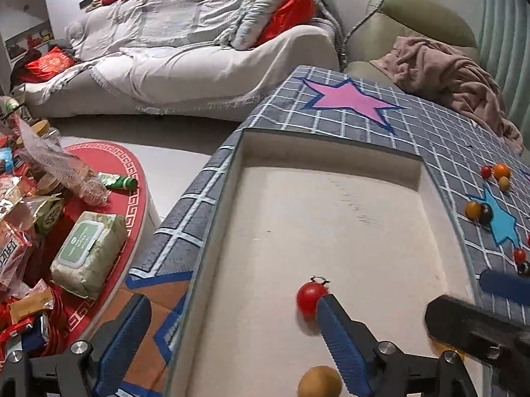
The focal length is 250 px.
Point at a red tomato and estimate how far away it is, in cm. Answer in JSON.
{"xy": [307, 297], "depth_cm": 14.1}
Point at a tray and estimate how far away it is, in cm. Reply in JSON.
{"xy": [354, 214], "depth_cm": 20.3}
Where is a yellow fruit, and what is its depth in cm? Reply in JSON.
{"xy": [321, 384], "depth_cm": 10.7}
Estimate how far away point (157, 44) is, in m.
1.297
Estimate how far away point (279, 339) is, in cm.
14.5
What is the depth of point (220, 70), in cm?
88.1
